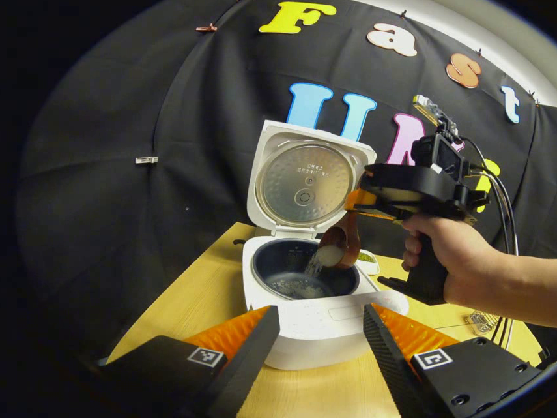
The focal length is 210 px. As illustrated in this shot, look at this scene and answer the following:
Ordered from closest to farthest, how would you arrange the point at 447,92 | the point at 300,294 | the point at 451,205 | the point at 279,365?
1. the point at 451,205
2. the point at 279,365
3. the point at 300,294
4. the point at 447,92

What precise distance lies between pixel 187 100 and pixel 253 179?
2.106 feet

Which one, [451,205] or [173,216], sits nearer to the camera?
[451,205]

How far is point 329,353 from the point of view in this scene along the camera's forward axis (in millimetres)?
212

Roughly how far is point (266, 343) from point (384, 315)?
0.08 m

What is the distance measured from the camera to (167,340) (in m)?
0.07

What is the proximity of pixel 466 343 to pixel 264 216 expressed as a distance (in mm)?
406

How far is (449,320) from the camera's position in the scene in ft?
1.15

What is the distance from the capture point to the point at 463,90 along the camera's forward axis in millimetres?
496

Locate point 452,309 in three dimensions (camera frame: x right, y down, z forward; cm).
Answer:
(51.3, 35.8, 39.6)

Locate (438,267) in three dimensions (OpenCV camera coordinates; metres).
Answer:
(0.147, 0.063, 0.146)

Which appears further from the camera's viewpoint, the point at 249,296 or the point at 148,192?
the point at 148,192

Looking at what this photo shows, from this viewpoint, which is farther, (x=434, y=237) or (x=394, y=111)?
(x=394, y=111)

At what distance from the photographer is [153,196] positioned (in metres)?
0.79

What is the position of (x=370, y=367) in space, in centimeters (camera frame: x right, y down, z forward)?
(15.1, 34.2, 25.2)

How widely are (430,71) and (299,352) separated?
1098 millimetres

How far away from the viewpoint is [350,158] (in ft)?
1.25

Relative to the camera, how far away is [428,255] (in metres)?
0.16

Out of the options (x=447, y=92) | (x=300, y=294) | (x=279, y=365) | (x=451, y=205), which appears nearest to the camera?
(x=451, y=205)

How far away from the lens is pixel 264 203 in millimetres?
422

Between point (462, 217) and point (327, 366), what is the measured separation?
0.35 metres

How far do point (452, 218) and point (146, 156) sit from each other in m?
0.94

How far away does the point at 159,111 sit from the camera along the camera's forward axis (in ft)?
2.20
